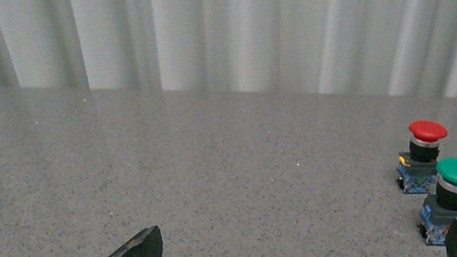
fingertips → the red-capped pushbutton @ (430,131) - 30.2 centimeters
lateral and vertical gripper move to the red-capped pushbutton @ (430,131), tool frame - right by 16.1 centimeters / down by 8.0 centimeters
